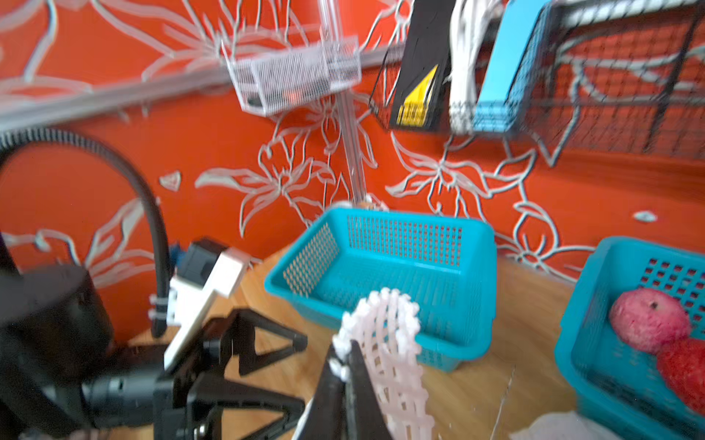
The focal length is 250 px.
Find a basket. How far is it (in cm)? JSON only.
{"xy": [361, 251], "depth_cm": 61.1}
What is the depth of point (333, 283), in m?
0.549
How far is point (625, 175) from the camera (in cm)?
35.0
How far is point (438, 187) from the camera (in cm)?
61.2
